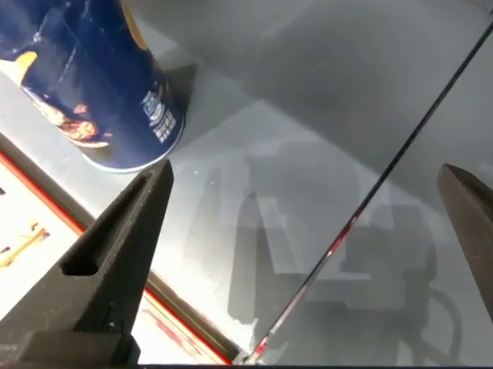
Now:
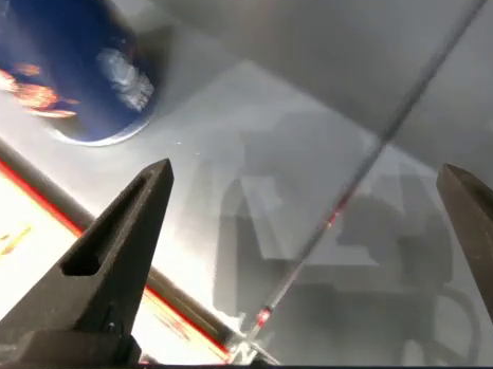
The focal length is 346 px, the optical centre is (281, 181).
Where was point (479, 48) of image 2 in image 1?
[471, 94]
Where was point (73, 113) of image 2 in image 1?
[106, 144]
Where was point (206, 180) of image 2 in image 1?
[221, 207]
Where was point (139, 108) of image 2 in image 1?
[161, 139]
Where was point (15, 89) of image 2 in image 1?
[62, 123]
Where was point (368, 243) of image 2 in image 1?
[368, 270]
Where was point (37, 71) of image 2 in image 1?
[84, 109]
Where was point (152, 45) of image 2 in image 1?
[178, 84]
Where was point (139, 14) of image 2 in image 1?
[166, 53]
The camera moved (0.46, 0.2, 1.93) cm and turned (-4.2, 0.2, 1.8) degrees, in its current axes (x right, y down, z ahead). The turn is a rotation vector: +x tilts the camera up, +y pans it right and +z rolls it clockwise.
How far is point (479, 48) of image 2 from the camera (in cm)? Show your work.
Match in image 1: (471, 94)
Lens distortion: small
With the camera's turn undone = (471, 94) rotated by (4.2, -0.2, -1.8) degrees = (470, 61)
Parallax in y = 61 - 48 = 13 px
Pixels from centre = 61 - 181 = -120 px
Depth = (focal length * move down - pixels from centre * move ahead) / parallax = (346 * 0.2 - (-120) * 1.93) / 13 = (69.2 - (-231.6)) / 13 = 300.8 / 13 = 23.1 cm
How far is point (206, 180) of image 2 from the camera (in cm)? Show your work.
Match in image 1: (221, 207)
Lens distortion: small
With the camera's turn undone = (221, 207) rotated by (4.2, -0.2, -1.8) degrees = (220, 183)
Parallax in x = 220 - 206 = 14 px
Pixels from centre = 220 - 281 = -61 px
Depth = (focal length * move right - pixels from centre * move ahead) / parallax = (346 * 0.46 - (-61) * 1.93) / 14 = (159.16 - (-117.73)) / 14 = 276.89 / 14 = 19.8 cm
